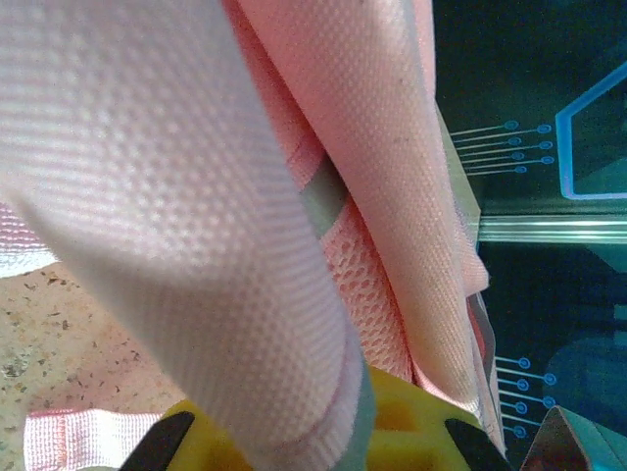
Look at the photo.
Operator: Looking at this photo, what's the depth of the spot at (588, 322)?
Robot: Estimated at 63.6 centimeters.
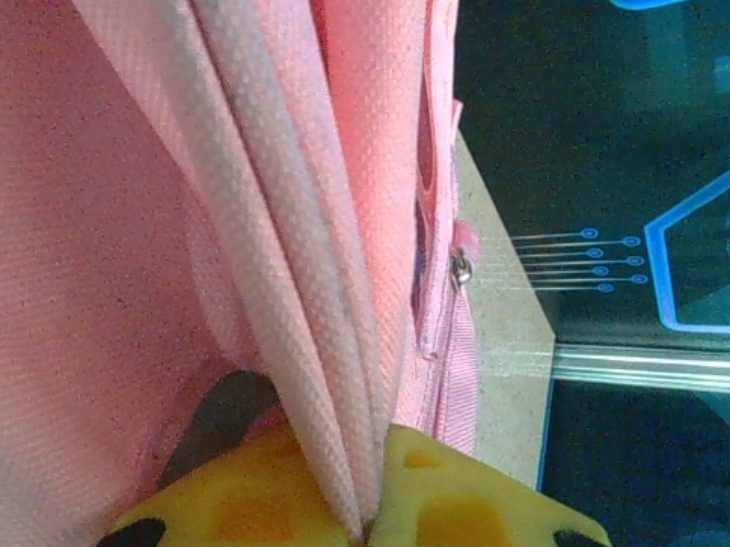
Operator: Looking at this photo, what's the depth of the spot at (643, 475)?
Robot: Estimated at 75.5 centimeters.
